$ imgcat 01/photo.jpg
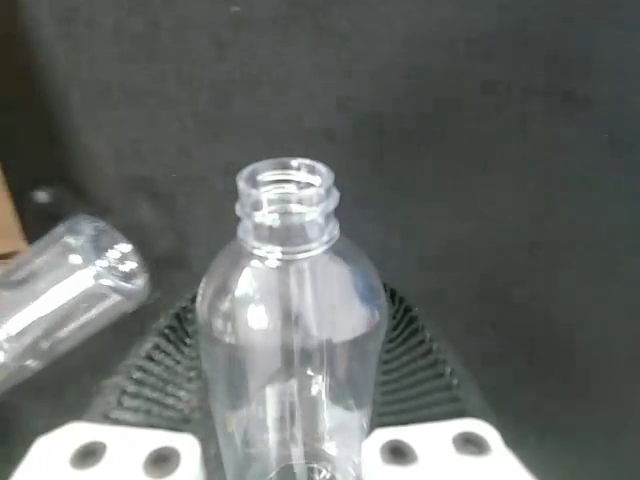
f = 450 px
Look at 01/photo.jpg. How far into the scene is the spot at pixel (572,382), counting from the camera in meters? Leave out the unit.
0.222

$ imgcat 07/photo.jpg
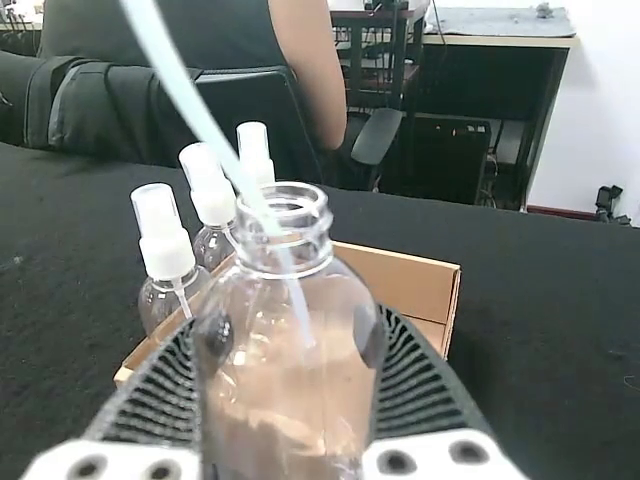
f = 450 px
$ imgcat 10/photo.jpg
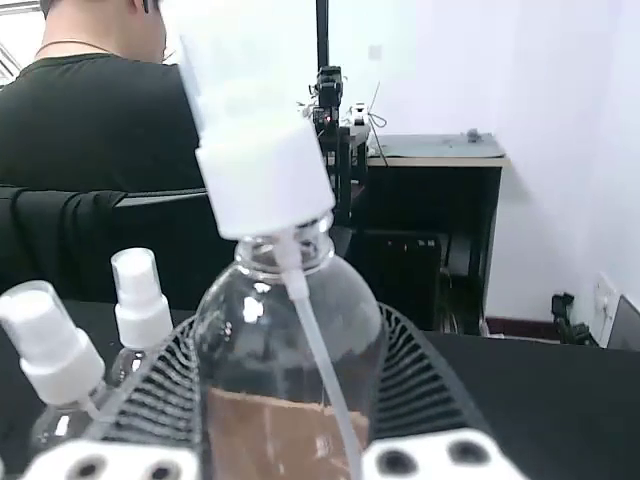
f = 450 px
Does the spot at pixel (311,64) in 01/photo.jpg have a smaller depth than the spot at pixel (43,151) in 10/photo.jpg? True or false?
true

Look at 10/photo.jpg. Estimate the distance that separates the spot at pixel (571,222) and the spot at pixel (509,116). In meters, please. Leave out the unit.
0.423

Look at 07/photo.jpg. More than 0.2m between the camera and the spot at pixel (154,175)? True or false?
true

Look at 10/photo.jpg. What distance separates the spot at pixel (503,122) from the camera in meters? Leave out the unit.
1.590

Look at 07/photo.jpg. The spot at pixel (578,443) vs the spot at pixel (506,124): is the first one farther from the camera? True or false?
false

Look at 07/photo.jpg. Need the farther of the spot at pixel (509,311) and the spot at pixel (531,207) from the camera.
spot at pixel (531,207)

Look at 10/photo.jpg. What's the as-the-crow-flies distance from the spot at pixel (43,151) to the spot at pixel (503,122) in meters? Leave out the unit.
1.449

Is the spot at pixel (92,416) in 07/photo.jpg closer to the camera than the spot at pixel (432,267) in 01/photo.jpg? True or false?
false

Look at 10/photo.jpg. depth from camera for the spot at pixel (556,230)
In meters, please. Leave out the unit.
1.606

